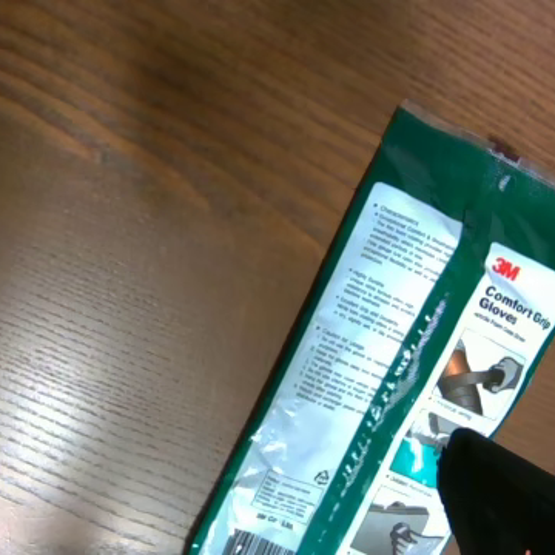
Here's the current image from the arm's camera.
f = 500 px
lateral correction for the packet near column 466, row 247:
right
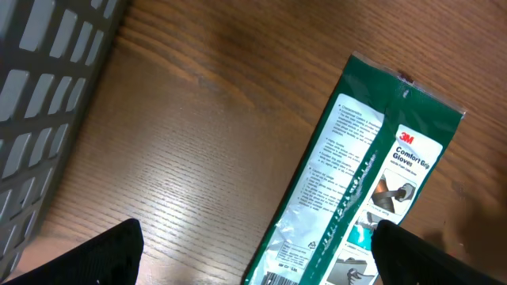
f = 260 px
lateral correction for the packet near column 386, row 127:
right
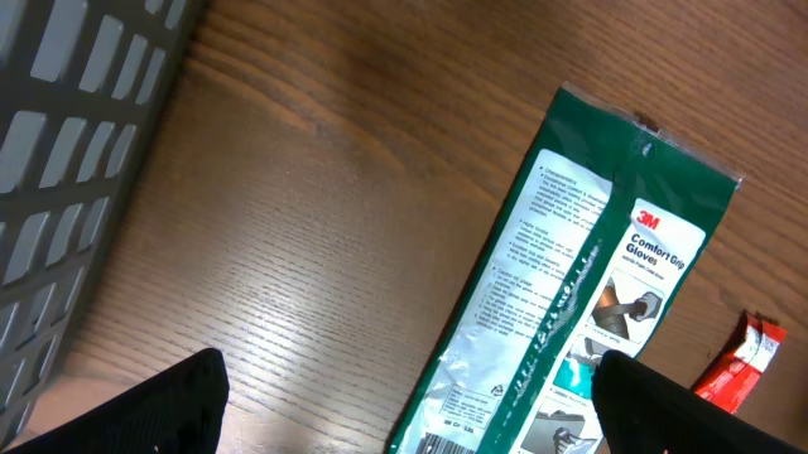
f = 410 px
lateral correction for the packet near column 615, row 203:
right
